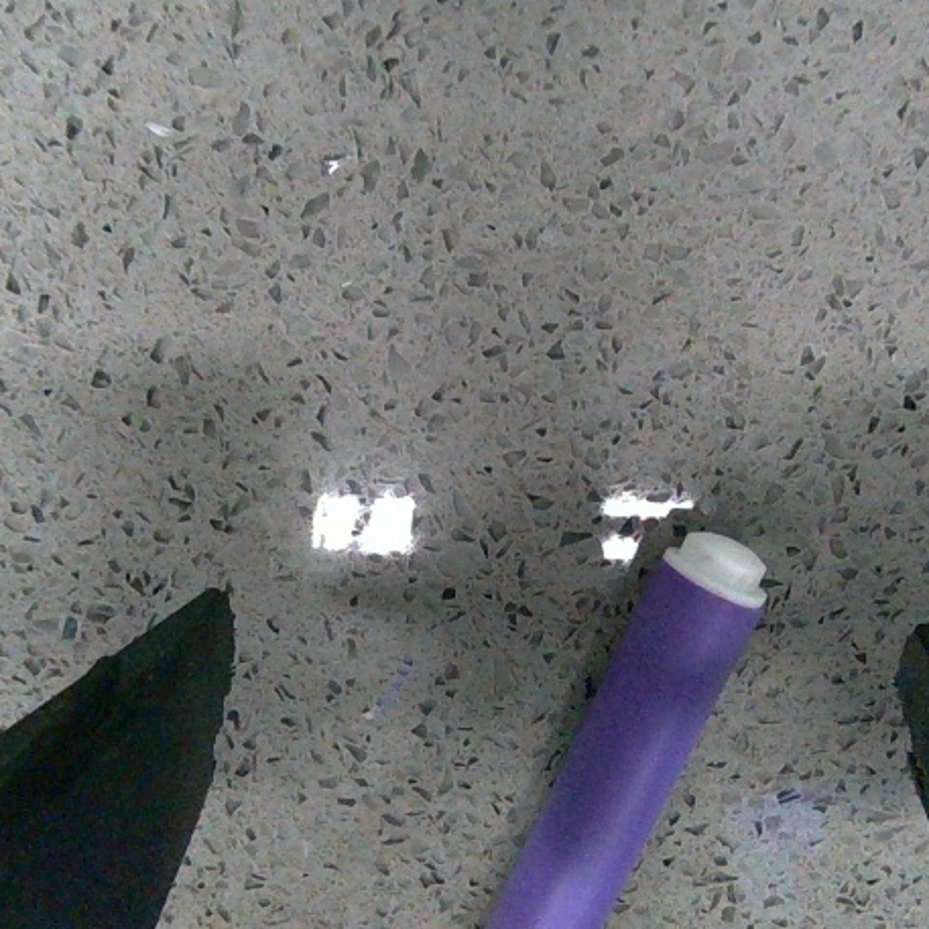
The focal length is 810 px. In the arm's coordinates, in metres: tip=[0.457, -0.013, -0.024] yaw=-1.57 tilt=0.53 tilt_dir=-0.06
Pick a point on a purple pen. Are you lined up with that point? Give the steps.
Purple pen: pixel (698, 612)
Going straight down, the gripper lands at: (545, 598)
Error right in the picture ≈ 0.019 m
Error up in the picture ≈ 0.000 m
Picture right, in the arm's axes = (cos(yaw), sin(yaw)) = (cos(-1.57), sin(-1.57)) = (0.001, -1.000)
Picture up, in the arm's axes = (-sin(yaw), cos(yaw)) = (1.000, 0.001)
Move = error right × picture right + error up × picture up = 0.019 × (0.001, -1.000) + 0.000 × (1.000, 0.001) = (0.000, -0.019) m
New position = tip + move = (0.457, -0.013) + (0.000, -0.019) = (0.457, -0.032) m
Distance to move = √(0.000² + (-0.019)²) = 0.019 m
Lined up (within 0.02 m)? 0.019 < 0.02, so yes
